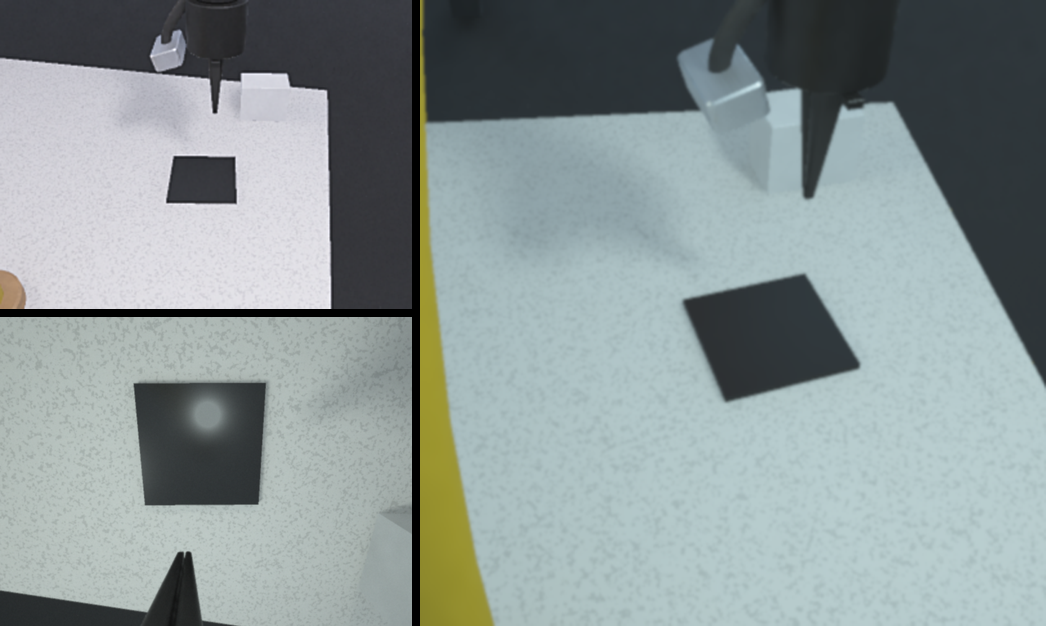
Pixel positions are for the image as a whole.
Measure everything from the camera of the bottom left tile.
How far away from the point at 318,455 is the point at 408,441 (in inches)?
3.21

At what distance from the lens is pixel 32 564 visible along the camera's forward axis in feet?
0.807

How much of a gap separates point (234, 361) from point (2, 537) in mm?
285

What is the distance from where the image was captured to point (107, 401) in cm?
20.0

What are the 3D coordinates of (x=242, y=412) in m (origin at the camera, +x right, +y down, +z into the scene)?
(0.031, -0.050, 0.194)

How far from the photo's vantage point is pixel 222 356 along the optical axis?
0.619ft

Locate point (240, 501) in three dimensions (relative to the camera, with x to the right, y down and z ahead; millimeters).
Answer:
(33, 28, 216)

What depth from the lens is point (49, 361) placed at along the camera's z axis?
0.192 meters

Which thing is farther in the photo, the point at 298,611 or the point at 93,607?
the point at 93,607

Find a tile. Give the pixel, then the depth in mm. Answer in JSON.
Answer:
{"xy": [200, 442], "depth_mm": 202}

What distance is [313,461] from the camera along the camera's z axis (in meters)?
0.211

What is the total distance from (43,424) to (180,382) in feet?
0.418

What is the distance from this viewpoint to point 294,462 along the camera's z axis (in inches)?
8.33

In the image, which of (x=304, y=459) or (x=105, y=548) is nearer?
(x=304, y=459)

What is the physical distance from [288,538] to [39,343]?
283 millimetres

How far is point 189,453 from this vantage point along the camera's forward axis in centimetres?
20.5

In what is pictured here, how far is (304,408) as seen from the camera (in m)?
0.198

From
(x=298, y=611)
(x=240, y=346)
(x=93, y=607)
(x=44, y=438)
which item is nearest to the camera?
(x=240, y=346)
